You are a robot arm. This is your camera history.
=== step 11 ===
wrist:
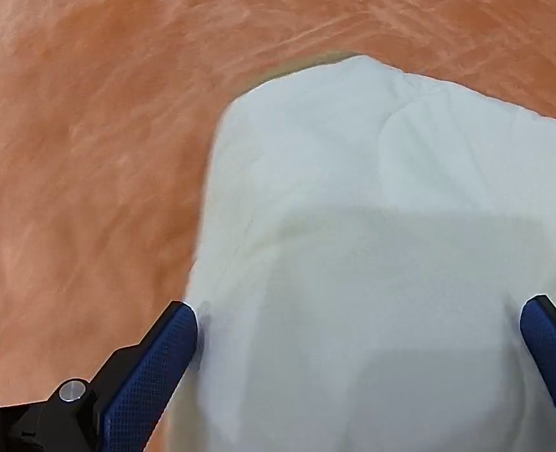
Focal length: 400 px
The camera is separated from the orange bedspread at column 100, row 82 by 10.3 inches.
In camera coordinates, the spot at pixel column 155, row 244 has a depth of 7.6 inches.
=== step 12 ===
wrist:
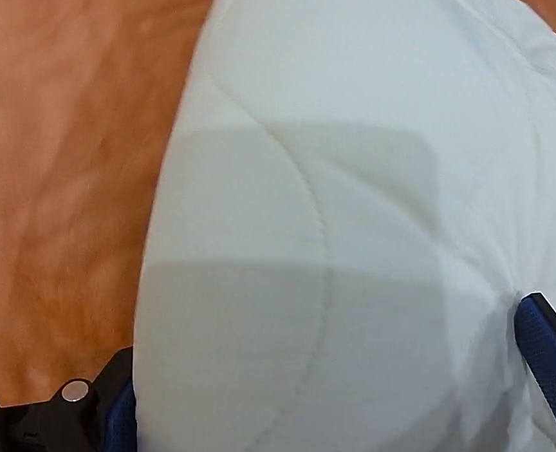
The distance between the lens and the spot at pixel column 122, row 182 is 6.1 inches.
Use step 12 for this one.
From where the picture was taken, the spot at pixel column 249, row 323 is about 3.4 inches away.
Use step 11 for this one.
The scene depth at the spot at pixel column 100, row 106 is 9.8 inches.
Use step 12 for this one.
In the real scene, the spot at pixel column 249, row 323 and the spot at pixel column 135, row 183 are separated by 3.7 inches, point to point.
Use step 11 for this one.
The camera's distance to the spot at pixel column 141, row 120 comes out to 9.4 inches.
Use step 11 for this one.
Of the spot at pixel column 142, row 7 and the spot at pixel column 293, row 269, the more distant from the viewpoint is the spot at pixel column 142, row 7.
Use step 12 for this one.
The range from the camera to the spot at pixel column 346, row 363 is 3.4 inches.
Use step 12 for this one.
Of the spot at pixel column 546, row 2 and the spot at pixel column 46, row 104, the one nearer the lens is the spot at pixel column 46, row 104.
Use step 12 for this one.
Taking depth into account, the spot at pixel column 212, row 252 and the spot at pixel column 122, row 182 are 3.3 inches apart.
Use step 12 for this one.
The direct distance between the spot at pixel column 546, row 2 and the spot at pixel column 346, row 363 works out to 24.8 inches.
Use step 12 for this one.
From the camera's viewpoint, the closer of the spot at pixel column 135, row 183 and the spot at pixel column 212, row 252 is the spot at pixel column 212, row 252.
